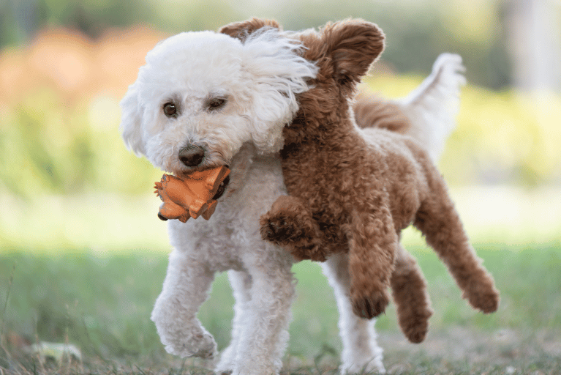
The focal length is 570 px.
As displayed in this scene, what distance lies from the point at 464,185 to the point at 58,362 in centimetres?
1021

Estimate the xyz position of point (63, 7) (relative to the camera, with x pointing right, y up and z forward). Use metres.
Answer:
(-5.89, 4.88, 15.57)

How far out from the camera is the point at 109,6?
17.3 meters

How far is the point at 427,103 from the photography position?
3.50 meters

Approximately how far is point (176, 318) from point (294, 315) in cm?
254

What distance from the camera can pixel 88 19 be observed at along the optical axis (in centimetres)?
1728

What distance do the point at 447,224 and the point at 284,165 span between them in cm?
88

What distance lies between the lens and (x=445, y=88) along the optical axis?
11.7 ft

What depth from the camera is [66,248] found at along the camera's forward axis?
6.92 m

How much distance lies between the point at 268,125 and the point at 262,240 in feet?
1.53

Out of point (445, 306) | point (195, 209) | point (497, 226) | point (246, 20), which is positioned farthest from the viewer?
point (497, 226)

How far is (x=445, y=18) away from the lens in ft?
66.3

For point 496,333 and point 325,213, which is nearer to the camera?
point 325,213

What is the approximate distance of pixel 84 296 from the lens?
492 centimetres

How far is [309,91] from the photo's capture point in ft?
7.46

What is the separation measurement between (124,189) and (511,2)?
39.2 feet

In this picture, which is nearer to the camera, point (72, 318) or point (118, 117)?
point (72, 318)

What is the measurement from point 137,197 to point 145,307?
6.16 m

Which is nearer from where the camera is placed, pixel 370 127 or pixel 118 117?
pixel 370 127

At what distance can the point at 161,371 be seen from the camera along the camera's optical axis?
9.49 feet

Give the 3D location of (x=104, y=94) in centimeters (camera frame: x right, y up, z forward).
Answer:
(-348, 185, 1135)

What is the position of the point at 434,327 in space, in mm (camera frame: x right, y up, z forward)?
(1240, -1131, 4567)

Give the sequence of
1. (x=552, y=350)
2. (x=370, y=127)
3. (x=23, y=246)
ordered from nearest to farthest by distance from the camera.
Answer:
(x=370, y=127) → (x=552, y=350) → (x=23, y=246)
